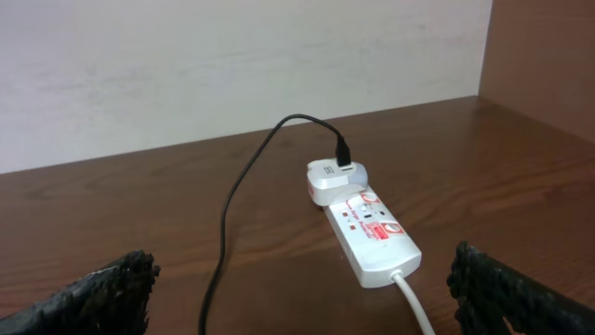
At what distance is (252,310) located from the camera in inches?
10.58

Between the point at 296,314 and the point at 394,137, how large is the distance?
0.369 m

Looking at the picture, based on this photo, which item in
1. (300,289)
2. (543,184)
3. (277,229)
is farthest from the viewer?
(543,184)

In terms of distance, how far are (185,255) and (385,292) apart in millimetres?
214

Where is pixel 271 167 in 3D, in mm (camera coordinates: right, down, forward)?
(-36, 1, 481)

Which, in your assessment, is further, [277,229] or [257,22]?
[257,22]

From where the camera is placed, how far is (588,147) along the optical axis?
0.444m

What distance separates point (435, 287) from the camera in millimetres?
272

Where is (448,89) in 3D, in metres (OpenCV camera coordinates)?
(0.341, -0.169, 0.664)

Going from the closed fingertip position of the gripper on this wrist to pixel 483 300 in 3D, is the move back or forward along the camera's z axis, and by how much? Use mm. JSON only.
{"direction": "back", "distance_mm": 21}

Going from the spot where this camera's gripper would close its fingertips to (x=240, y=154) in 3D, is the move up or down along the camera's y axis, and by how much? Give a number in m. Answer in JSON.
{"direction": "up", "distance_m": 0.055}

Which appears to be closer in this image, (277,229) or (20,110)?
(277,229)

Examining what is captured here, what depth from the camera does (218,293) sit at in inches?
11.33

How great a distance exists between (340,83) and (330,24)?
0.367ft

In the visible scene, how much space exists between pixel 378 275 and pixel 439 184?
0.195 m

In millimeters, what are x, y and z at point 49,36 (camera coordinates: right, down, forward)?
(-389, -205, 474)

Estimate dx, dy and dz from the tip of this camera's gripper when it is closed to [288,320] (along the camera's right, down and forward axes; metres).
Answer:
(-0.005, 0.098, 0.163)

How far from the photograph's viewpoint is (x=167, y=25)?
49.9cm

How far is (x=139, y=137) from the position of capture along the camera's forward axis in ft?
1.898

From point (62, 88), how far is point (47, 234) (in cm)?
26.6

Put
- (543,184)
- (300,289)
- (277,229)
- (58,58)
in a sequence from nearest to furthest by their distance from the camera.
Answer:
(300,289) < (277,229) < (543,184) < (58,58)

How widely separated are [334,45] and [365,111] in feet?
0.518

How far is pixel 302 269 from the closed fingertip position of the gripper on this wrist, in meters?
0.220

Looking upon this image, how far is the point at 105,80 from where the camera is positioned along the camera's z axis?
0.519 metres

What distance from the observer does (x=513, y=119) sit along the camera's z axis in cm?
55.2

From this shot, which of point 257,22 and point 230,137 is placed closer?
point 257,22

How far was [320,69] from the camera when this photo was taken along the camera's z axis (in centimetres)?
58.6
